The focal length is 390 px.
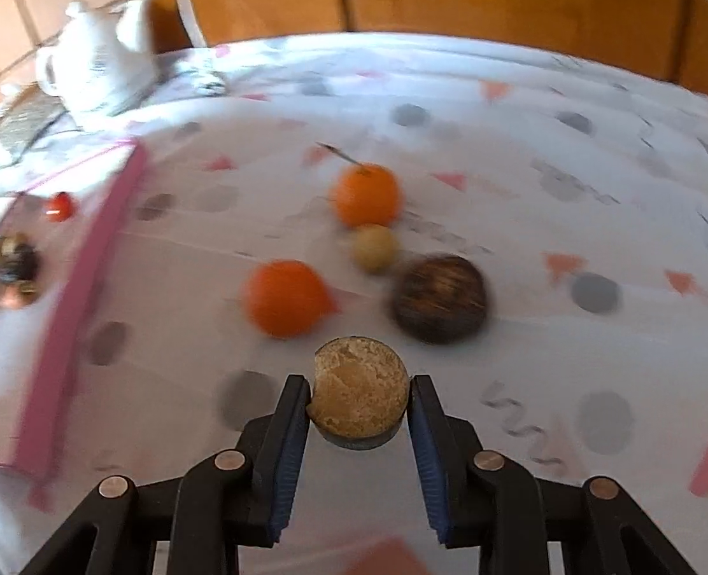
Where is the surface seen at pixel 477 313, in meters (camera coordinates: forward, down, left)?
(0.163, 0.012, -0.053)

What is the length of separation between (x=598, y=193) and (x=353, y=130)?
19.2cm

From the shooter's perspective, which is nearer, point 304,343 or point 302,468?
point 302,468

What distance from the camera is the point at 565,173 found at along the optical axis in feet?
0.79

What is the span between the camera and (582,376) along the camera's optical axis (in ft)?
0.51

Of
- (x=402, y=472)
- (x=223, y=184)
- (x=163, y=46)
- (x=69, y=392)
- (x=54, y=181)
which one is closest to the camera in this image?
(x=402, y=472)

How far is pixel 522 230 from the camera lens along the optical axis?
8.43 inches

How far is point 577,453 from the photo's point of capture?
0.14m

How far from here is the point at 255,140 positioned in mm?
307

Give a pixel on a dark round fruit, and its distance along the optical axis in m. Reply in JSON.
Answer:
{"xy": [440, 299], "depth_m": 0.166}

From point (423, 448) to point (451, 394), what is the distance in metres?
0.08

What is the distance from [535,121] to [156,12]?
555 mm

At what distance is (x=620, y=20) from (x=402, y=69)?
24.6 cm

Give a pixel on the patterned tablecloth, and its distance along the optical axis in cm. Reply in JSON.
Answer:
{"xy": [589, 169], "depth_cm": 23.8}

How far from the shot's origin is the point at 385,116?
298mm

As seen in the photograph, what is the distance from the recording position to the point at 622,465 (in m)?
0.13

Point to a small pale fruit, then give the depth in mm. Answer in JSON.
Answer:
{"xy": [376, 249], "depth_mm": 197}

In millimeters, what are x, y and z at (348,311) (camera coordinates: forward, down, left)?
(195, 12, 3)

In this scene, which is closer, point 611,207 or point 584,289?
point 584,289

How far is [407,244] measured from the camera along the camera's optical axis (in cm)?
21.9
